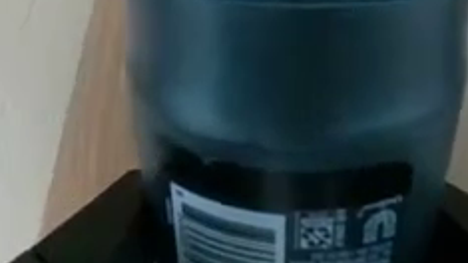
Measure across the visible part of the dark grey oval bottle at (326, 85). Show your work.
Real size ≈ 3.8 cm
Edges: (134, 85), (465, 85)
Apparent size = 465 - 134 = 331 px
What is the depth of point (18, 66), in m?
0.12
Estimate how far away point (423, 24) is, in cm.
6.6
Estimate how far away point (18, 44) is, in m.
0.12
